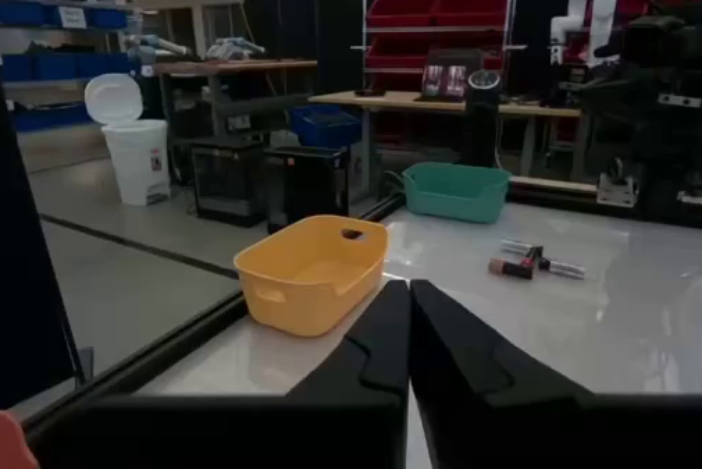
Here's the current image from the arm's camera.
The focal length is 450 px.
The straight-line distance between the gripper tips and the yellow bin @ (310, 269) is 0.400 meters.
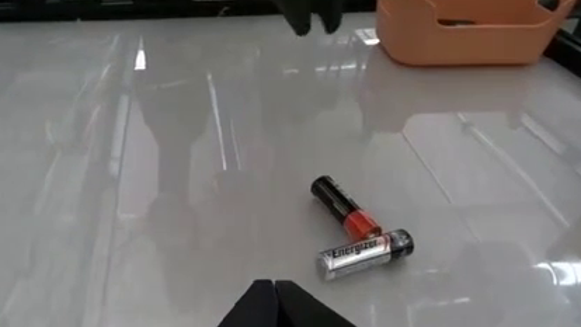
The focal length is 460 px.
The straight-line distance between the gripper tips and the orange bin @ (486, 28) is 0.381 meters.
